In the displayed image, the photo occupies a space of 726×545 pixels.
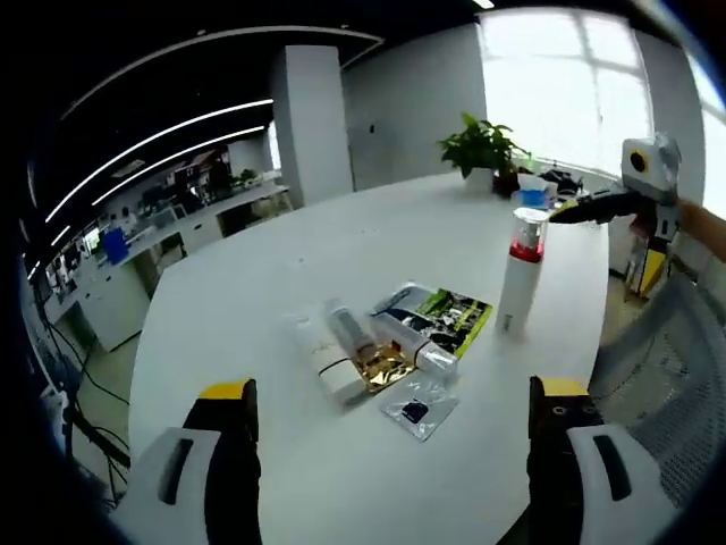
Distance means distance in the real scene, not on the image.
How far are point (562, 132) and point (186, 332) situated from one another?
8.773 ft

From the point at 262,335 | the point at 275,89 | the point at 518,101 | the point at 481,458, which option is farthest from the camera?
the point at 275,89

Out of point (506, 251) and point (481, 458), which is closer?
point (481, 458)

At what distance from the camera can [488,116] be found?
1.827 meters

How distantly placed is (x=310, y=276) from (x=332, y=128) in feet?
8.543

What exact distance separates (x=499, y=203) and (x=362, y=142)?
2.852m

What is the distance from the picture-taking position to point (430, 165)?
100.20 inches

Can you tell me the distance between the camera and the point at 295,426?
0.208 metres

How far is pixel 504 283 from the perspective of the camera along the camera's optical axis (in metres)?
0.257

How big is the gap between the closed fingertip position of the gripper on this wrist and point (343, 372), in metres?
0.131

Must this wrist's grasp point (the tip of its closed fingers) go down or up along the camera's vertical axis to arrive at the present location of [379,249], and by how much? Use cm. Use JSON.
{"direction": "up", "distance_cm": 12.1}

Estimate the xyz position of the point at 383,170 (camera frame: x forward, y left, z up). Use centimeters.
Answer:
(303.2, 2.8, 147.2)

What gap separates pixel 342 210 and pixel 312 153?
195.9 centimetres

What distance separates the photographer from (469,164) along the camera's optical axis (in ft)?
2.854

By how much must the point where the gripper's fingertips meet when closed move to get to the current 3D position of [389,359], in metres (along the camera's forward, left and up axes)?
(0.156, -0.007, -0.046)

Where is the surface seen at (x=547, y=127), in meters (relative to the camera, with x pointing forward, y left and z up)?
(1.495, -1.476, 1.388)

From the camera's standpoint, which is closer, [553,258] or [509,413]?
[509,413]

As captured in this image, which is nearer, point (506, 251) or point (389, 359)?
point (389, 359)

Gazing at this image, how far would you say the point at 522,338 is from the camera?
0.913ft

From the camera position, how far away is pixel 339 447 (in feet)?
0.617

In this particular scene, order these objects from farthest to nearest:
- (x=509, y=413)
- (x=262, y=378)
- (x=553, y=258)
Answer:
(x=553, y=258), (x=262, y=378), (x=509, y=413)

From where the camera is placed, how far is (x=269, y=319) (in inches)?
14.50

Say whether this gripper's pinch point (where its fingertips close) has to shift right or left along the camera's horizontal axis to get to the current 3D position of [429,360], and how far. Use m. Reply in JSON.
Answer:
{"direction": "right", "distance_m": 0.050}

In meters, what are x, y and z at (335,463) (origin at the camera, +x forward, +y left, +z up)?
(0.173, 0.048, -0.173)

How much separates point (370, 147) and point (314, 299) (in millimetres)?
3176

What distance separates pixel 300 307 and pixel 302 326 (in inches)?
3.07

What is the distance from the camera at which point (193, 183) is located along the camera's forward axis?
9.827 feet
